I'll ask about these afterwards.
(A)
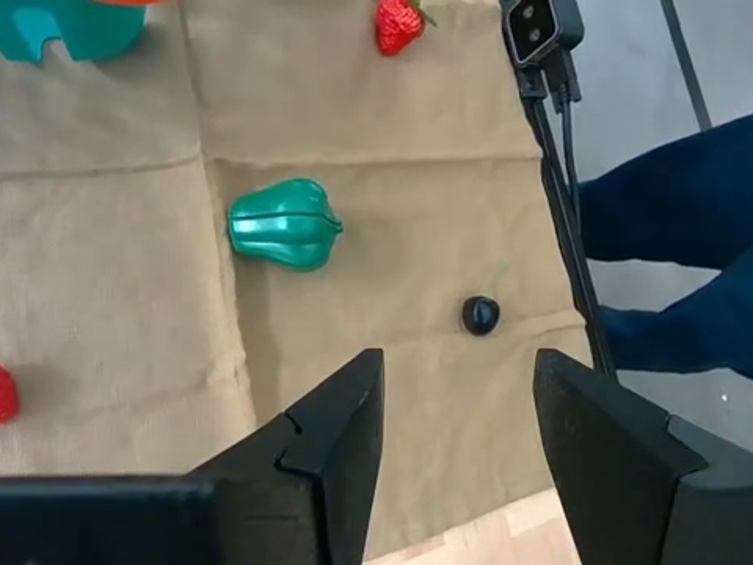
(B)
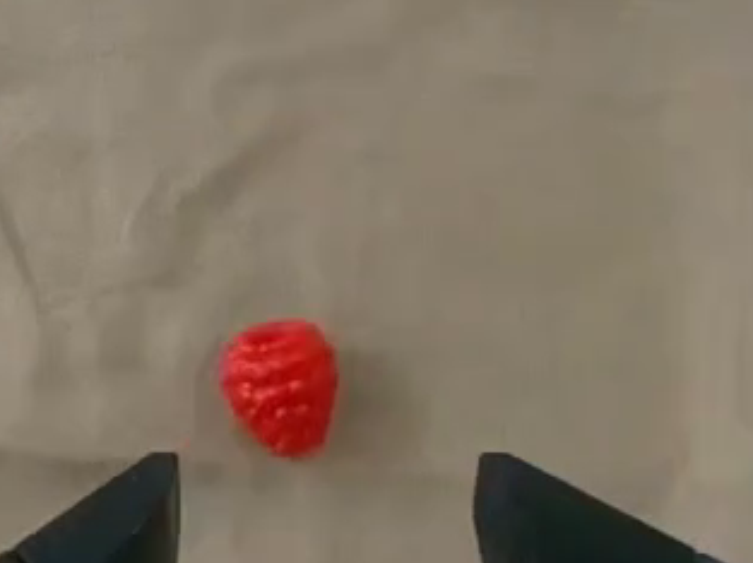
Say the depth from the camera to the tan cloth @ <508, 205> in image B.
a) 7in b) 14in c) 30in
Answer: a
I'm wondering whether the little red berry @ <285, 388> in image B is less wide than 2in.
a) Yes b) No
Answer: a
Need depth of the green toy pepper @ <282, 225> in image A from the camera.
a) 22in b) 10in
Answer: b
